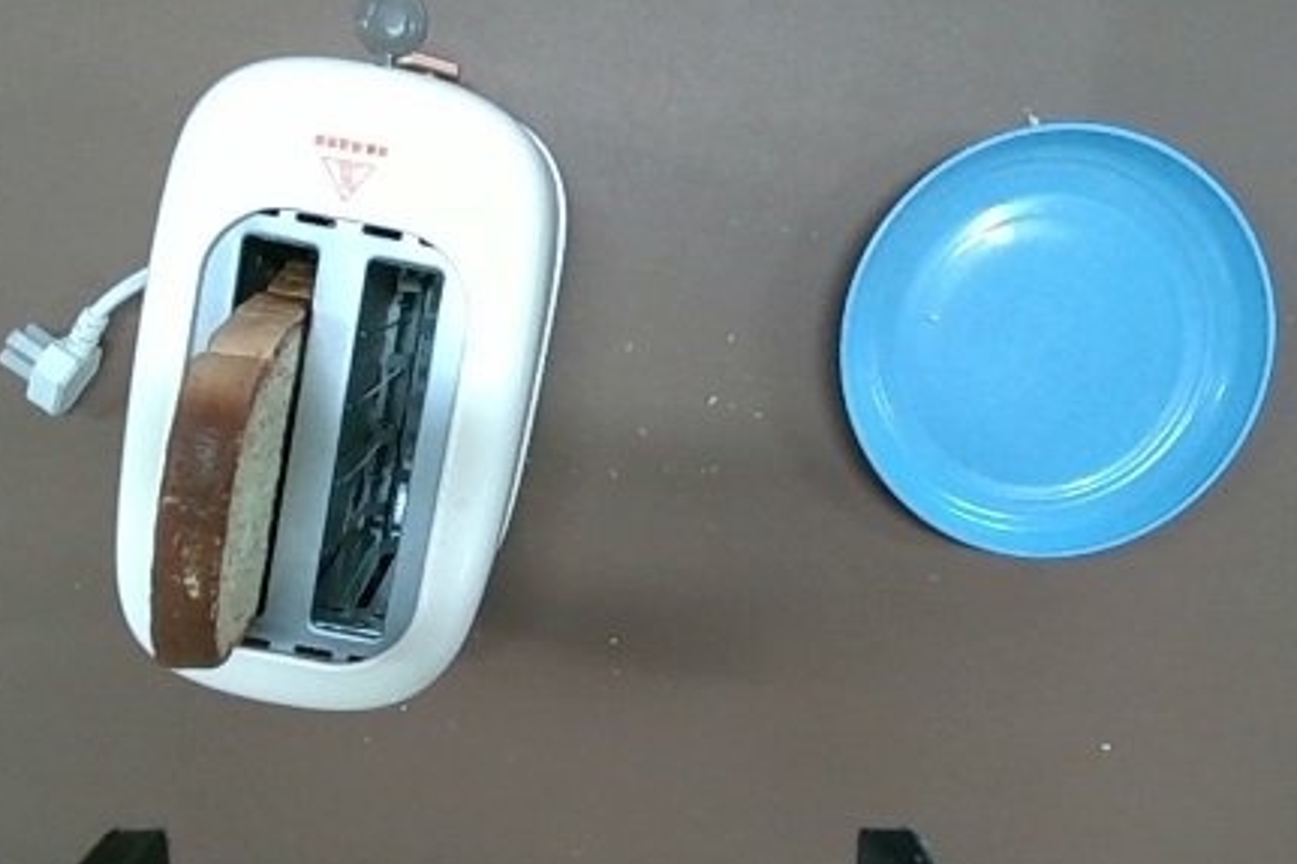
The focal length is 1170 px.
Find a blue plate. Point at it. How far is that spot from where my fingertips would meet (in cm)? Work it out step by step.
Where the fingertips would meet: at (518, 854), depth ≈ 16.4 cm
Blue plate: at (1057, 326), depth ≈ 54.2 cm
Forward = object depth − fingertip depth = 54.2 − 16.4 = 37.8 cm
Right of the fingertips ≈ 22.8 cm
Down from the fingertips ≈ -10.3 cm
Straight-line distance = √(forward² + right² + down²) = √(37.8² + 22.8² + (-10.3)²) = 45.3 cm
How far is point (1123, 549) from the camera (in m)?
0.569
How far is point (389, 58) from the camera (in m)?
0.387
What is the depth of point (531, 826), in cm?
58.8
